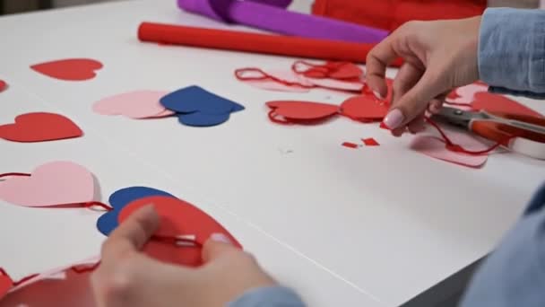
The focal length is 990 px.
Operator: Is the distance from the camera to the blue paper heart at <197, 101> smaller than the distance from the camera to the large red heart at <177, 227>? Reply YES or NO.
Robot: NO
Operator: Please tell me the depth of the rolled red paper at <255, 42> as seen from the camera. I need it in inches. Just the number.
Robot: 51.3
Operator: Check: the pink paper heart at <450, 155> nearer than 23 inches to camera? Reply YES or NO.
Robot: NO
Operator: what's the real distance the large red heart at <177, 227> to pixel <273, 231>
I need it in inches. Just the number.
Robot: 3.9
